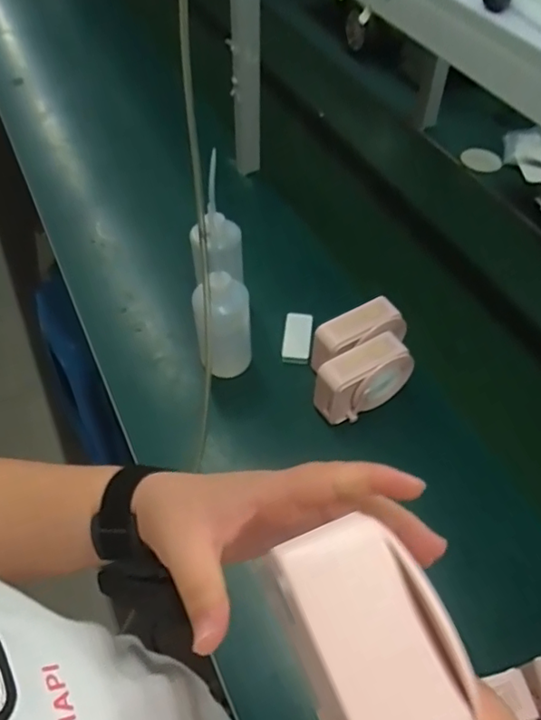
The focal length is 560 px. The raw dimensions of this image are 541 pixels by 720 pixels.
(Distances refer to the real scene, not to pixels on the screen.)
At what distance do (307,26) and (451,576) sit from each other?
4.553ft

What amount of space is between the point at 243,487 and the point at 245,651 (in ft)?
1.340

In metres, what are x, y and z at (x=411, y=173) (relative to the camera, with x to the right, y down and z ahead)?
(0.310, -0.406, 1.243)

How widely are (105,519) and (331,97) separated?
1.540 metres

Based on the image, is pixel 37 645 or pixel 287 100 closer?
pixel 37 645

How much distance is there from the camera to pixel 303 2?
1.395 metres

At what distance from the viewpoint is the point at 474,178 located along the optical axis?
1.122 metres

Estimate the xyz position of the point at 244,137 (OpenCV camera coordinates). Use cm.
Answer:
(-4.9, -42.0, 108.7)

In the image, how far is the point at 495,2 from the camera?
1.783 ft

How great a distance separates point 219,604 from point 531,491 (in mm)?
553

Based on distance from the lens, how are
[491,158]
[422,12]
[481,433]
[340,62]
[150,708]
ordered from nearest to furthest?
[150,708] → [422,12] → [481,433] → [491,158] → [340,62]

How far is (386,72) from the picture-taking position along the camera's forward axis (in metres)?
1.489

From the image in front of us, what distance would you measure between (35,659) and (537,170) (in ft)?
3.660

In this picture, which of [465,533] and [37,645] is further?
[465,533]

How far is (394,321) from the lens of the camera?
2.528 feet

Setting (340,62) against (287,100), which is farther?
(340,62)

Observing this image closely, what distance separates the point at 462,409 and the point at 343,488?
1.714ft

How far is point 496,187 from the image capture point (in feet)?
3.598

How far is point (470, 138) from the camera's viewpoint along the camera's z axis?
1.227 meters

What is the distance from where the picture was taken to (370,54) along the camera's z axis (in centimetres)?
146.0

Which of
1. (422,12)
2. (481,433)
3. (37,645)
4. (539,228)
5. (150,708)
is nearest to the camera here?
(37,645)

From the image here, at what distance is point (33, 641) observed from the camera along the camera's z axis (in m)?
0.221

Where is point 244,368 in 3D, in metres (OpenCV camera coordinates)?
(-0.038, 0.013, 0.834)
